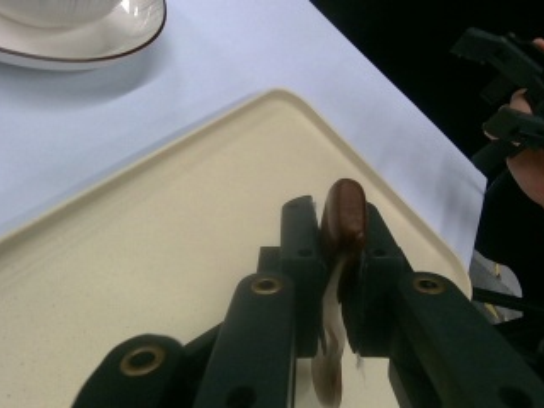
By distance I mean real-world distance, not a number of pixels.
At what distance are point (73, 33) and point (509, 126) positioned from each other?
1.025ft

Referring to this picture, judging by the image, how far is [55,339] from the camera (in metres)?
0.171

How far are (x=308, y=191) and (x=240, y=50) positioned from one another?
0.162 m

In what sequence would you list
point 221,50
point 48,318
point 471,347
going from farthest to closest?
point 221,50 > point 48,318 > point 471,347

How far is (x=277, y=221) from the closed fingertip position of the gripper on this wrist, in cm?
16.0

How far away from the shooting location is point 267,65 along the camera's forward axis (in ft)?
1.226

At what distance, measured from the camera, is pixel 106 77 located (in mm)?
264

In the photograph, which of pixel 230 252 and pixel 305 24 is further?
pixel 305 24

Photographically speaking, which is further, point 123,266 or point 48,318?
point 123,266

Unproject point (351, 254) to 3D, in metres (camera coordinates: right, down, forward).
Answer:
(0.017, 0.011, 0.079)

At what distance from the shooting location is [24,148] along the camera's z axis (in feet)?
0.691

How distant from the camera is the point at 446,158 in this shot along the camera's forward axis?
1.554ft

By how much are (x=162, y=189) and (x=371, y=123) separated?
0.892ft

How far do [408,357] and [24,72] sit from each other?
0.875 ft

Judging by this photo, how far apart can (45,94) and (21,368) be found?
0.522ft

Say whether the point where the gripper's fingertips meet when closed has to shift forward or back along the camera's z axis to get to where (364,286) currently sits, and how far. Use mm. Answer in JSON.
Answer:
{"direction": "back", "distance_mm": 38}

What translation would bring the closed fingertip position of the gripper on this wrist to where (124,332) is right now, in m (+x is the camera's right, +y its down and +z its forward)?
(-0.088, 0.056, 0.073)

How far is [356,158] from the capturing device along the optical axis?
1.155ft

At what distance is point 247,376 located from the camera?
5.1 centimetres

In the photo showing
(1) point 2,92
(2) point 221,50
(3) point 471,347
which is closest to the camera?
(3) point 471,347

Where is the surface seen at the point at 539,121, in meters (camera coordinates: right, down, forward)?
(0.195, -0.060, 0.256)

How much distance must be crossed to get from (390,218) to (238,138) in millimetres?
160

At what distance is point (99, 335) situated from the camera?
0.180 meters

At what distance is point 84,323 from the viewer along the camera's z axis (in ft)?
0.588

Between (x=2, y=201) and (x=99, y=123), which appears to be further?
(x=99, y=123)

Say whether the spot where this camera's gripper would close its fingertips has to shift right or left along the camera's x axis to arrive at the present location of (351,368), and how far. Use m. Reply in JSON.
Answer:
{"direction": "right", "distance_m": 0.037}

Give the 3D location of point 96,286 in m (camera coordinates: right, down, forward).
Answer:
(-0.088, 0.041, 0.190)
